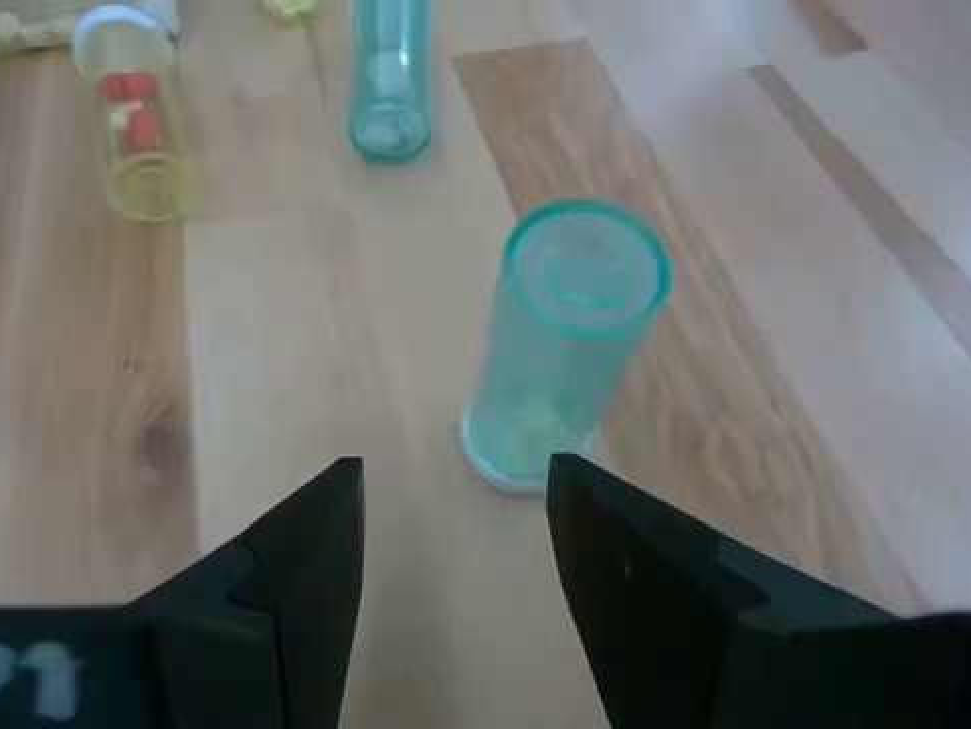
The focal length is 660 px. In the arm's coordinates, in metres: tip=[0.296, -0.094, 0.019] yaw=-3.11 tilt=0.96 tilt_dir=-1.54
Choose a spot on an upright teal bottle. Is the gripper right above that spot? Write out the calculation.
Upright teal bottle: pixel (555, 347)
Where the gripper would land: (454, 540)
Gap right in the picture ≈ 0.012 m
Gap up in the picture ≈ 0.009 m
Picture right, in the arm's axes = (cos(yaw), sin(yaw)) = (cos(-3.11), sin(-3.11)) = (-1.000, -0.032)
Picture up, in the arm's axes = (-sin(yaw), cos(yaw)) = (0.032, -1.000)
Move = gap right × picture right + gap up × picture up = 0.012 × (-1.000, -0.032) + 0.009 × (0.032, -1.000) = (-0.012, -0.009) m
New position = tip + move = (0.296, -0.094) + (-0.012, -0.009) = (0.284, -0.103) m
Distance to move = √((-0.012)² + (-0.009)²) = 0.015 m
Lined up (within 0.02 m)? 0.015 < 0.02, so yes
